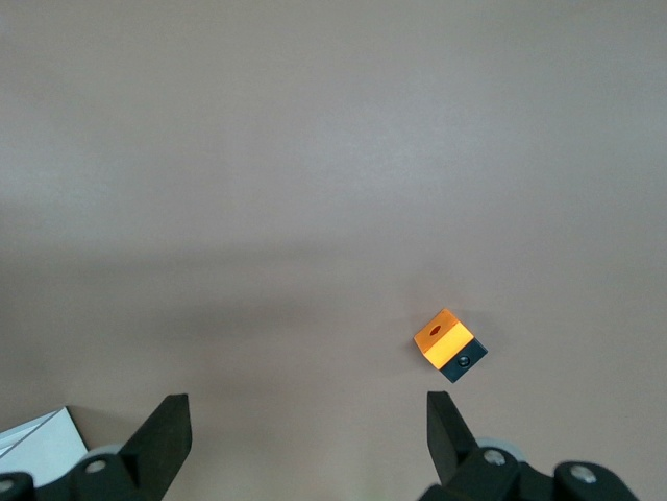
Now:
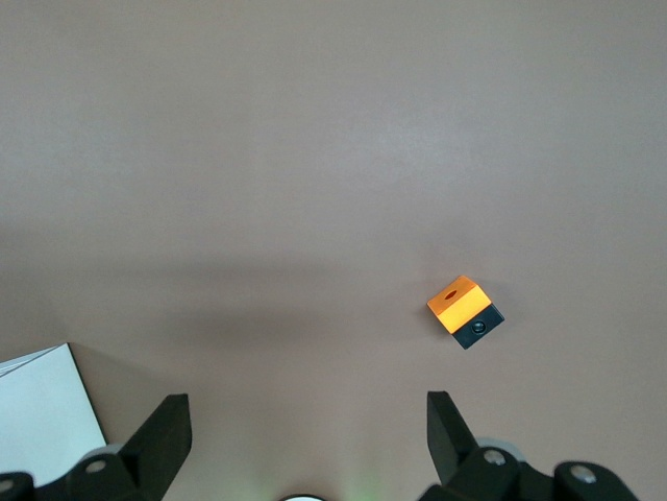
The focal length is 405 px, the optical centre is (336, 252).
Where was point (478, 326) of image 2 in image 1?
[463, 360]
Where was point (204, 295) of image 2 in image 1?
[198, 349]
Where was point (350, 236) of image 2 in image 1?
[334, 281]
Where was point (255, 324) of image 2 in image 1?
[250, 372]
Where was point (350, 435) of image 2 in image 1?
[351, 469]
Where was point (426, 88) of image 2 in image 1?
[395, 135]
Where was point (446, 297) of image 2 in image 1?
[431, 333]
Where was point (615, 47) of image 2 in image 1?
[569, 84]
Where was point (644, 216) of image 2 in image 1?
[611, 239]
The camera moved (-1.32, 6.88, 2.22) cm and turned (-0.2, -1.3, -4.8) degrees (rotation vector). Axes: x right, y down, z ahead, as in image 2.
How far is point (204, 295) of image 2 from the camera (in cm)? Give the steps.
Same point in image 1: (198, 349)
Lens distortion: small
With the camera's turn undone = (198, 349) rotated by (0.2, 1.3, 4.8) degrees = (201, 335)
Shift in y = 335 − 295 = 40 px
Pixels from centre = 335 − 252 = 83 px
Depth = (focal length × move down − pixels from centre × move ahead) ÷ shift = (405 × 6.88 − 83 × 2.22) ÷ 40 = (2786.4 − 184.26) ÷ 40 = 2602.14 ÷ 40 = 65.1 cm
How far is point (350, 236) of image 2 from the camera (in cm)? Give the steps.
Same point in image 1: (334, 281)
Lens distortion: small
With the camera's turn undone = (334, 281) rotated by (0.2, 1.3, 4.8) degrees = (341, 280)
Shift in y = 280 − 236 = 44 px
Pixels from centre = 280 − 252 = 28 px
Depth = (focal length × move down − pixels from centre × move ahead) ÷ shift = (405 × 6.88 − 28 × 2.22) ÷ 44 = (2786.4 − 62.16) ÷ 44 = 2724.24 ÷ 44 = 61.9 cm
